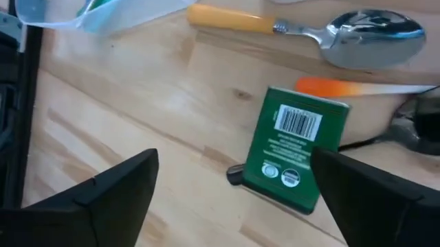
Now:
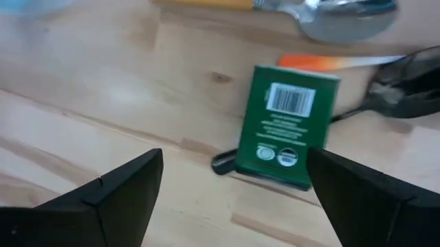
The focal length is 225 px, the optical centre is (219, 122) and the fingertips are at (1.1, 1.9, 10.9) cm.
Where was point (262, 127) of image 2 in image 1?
[269, 145]
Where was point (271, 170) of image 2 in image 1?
[274, 188]
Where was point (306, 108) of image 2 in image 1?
[312, 132]
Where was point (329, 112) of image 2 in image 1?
[337, 138]
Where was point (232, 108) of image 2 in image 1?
[249, 123]
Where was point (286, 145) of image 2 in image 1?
[290, 166]
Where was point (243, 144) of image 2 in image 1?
[250, 158]
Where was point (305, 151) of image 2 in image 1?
[309, 173]
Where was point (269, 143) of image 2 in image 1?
[274, 161]
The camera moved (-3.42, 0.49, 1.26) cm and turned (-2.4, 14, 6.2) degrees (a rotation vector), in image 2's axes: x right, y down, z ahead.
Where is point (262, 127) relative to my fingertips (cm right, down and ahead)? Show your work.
In image 1: (269, 145)
Lens distortion: small
Without the rotation = (269, 145) rotated by (2.4, -14, -6.2) degrees = (215, 133)
Shift in x = 215 − 262 = -47 px
Pixels from centre = 215 − 219 = -4 px
Depth = (focal length × move right − pixels from centre × move ahead) ÷ shift = (225 × (-3.42) − (-4) × 1.26) ÷ (-47) = (-769.5 − (-5.04)) ÷ (-47) = -764.46 ÷ (-47) = 16.3 cm
Right of the camera = (x − centre x) × depth ÷ focal length = (262 − 219) × 16.3 ÷ 225 = 3.1 cm
Down from the camera = (y − centre y) × depth ÷ focal length = (127 − 122) × 16.3 ÷ 225 = 0.4 cm
From the fingertips = (right, down, depth) − fingertips = (3.1, 0.4, 16.3) − (1.1, 1.9, 10.9) = (2.0, -1.5, 5.4) cm
Between the fingers? no
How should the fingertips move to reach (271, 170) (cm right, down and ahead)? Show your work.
In image 1: (274, 188)
Lens distortion: small
Without the rotation = (274, 188) rotated by (2.4, -14, -6.2) degrees = (224, 173)
Shift in x = 224 − 271 = -47 px
Pixels from centre = 224 − 219 = 5 px
Depth = (focal length × move right − pixels from centre × move ahead) ÷ shift = (225 × (-3.42) − 5 × 1.26) ÷ (-47) = (-769.5 − 6.3) ÷ (-47) = -775.8 ÷ (-47) = 16.5 cm
Right of the camera = (x − centre x) × depth ÷ focal length = (271 − 219) × 16.5 ÷ 225 = 3.8 cm
Down from the camera = (y − centre y) × depth ÷ focal length = (170 − 122) × 16.5 ÷ 225 = 3.5 cm
From the fingertips = (right, down, depth) − fingertips = (3.8, 3.5, 16.5) − (1.1, 1.9, 10.9) = (2.7, 1.6, 5.6) cm
Between the fingers? no
